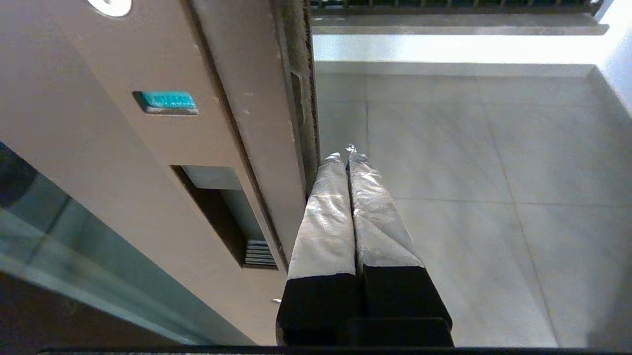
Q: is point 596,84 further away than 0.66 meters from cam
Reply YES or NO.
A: YES
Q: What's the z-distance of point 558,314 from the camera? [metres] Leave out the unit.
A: 1.03
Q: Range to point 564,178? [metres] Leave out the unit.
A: 1.31
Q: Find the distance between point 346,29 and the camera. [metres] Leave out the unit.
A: 1.52
